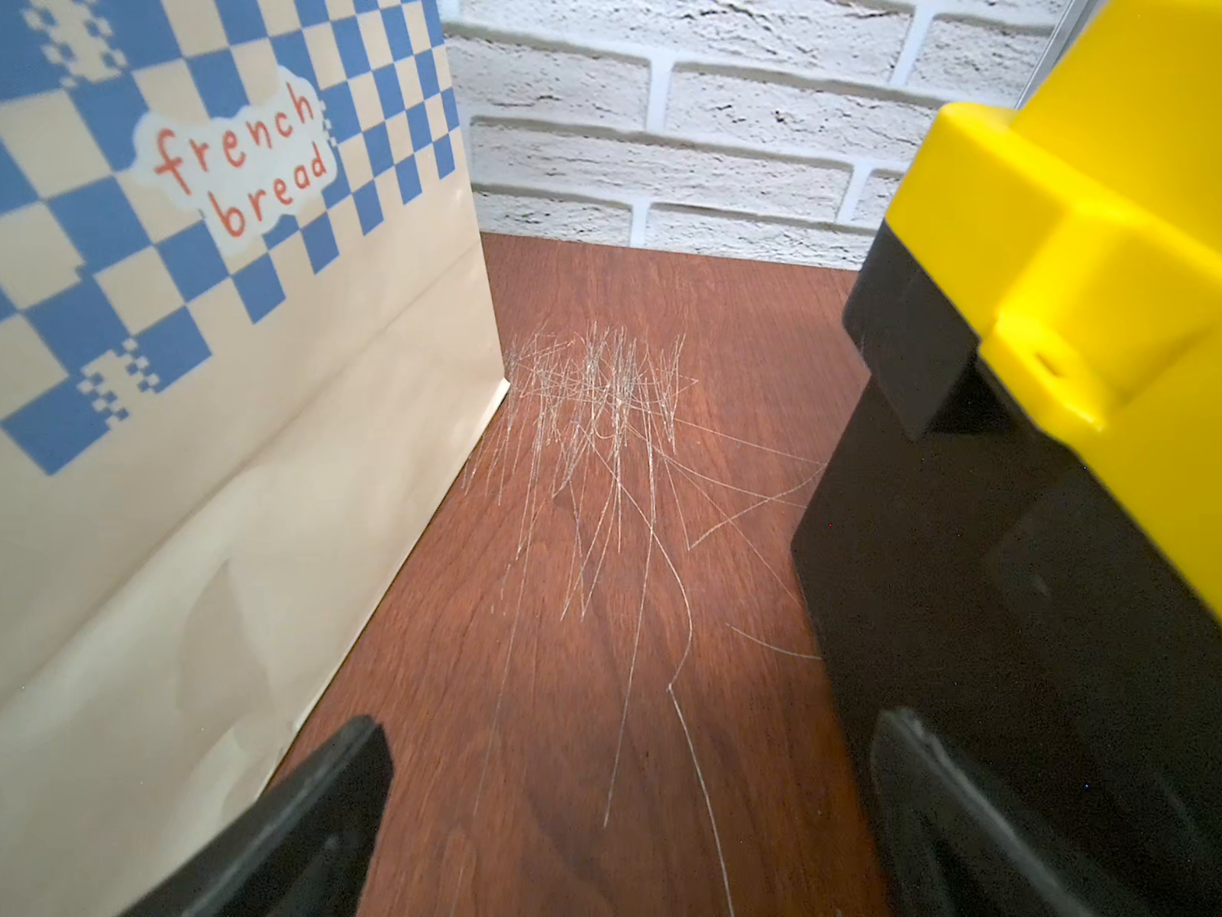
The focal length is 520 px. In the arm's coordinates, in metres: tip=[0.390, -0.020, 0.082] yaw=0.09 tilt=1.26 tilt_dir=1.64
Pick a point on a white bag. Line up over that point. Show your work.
White bag: pixel (165, 396)
Spot straight below the gripper: (619, 838)
Offset right in the picture: about -0.101 m
Offset up in the picture: about 0.048 m
Picture right, in the arm's axes = (cos(yaw), sin(yaw)) = (cos(0.09), sin(0.09)) = (0.996, 0.090)
Picture up, in the arm's axes = (-sin(yaw), cos(yaw)) = (-0.090, 0.996)
Move = offset right * picture right + offset up * picture up = -0.101 * (0.996, 0.090) + 0.048 * (-0.090, 0.996) = (-0.105, 0.039) m
New position = tip + move = (0.390, -0.020) + (-0.105, 0.039) = (0.285, 0.019) m
Length of the move = sqrt((-0.105)^2 + 0.039^2) = 0.112 m
Lined up before moving (within 0.02 m)? 0.112 >= 0.02, so no
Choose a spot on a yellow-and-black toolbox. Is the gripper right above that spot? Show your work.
Yellow-and-black toolbox: pixel (1120, 396)
Spot straight below the gripper: (619, 838)
Offset right in the picture: about 0.067 m
Offset up in the picture: about 0.029 m
Picture right, in the arm's axes = (cos(yaw), sin(yaw)) = (cos(0.09), sin(0.09)) = (0.996, 0.090)
Picture up, in the arm's axes = (-sin(yaw), cos(yaw)) = (-0.090, 0.996)
Move = offset right * picture right + offset up * picture up = 0.067 * (0.996, 0.090) + 0.029 * (-0.090, 0.996) = (0.064, 0.035) m
New position = tip + move = (0.390, -0.020) + (0.064, 0.035) = (0.454, 0.015) m
Length of the move = sqrt(0.064^2 + 0.035^2) = 0.073 m
Lined up (within 0.02 m)? 0.073 >= 0.02, so no
